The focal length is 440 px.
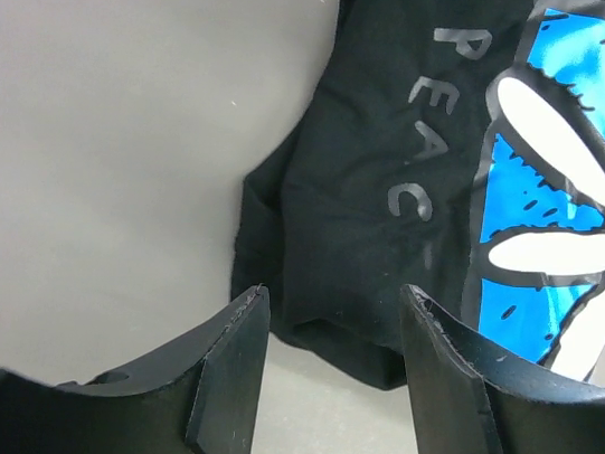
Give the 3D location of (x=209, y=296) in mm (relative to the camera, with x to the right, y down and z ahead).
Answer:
(-52, 39, 248)

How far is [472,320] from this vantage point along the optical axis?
7.85 inches

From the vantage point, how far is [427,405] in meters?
0.099

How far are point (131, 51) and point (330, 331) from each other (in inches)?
7.24

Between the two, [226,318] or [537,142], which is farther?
[537,142]

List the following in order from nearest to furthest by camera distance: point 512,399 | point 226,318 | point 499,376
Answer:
1. point 512,399
2. point 499,376
3. point 226,318

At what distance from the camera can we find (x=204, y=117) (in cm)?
24.9

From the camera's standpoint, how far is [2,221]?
0.236 metres

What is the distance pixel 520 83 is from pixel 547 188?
56mm

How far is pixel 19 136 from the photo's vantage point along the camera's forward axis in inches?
9.37

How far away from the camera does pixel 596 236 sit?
208 mm

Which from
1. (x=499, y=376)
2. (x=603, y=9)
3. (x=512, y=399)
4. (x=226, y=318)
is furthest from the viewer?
(x=603, y=9)

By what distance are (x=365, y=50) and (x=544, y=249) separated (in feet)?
0.456

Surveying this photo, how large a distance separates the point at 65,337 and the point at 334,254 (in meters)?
0.151

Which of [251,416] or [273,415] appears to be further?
[273,415]

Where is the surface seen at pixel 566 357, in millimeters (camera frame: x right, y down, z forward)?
(122, 60, 192)

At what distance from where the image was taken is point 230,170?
0.822 ft

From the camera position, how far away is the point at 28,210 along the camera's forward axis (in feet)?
0.780

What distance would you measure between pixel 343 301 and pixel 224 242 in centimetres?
7.9

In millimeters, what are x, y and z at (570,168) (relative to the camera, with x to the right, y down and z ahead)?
(137, -30, 215)

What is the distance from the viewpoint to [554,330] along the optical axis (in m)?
0.194

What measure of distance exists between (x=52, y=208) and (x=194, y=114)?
0.090 meters

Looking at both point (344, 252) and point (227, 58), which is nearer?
point (344, 252)
